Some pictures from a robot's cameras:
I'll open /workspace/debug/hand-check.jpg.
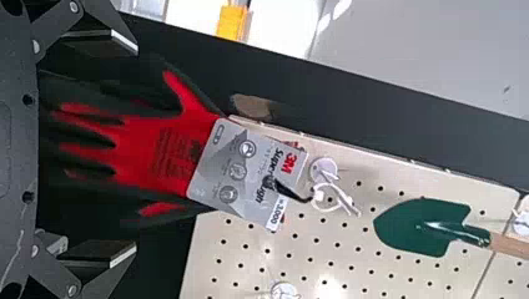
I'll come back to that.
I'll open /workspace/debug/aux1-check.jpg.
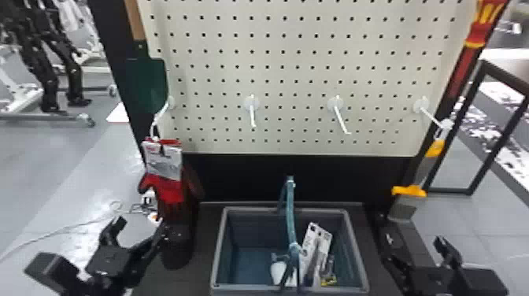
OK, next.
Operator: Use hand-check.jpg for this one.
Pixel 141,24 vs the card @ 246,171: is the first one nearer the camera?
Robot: No
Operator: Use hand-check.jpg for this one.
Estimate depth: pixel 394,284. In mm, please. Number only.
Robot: 369
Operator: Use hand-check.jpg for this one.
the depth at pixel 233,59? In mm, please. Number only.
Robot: 352
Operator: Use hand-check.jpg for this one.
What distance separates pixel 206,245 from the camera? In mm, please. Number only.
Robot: 345
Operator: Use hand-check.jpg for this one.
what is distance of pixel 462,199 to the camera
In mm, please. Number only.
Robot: 346
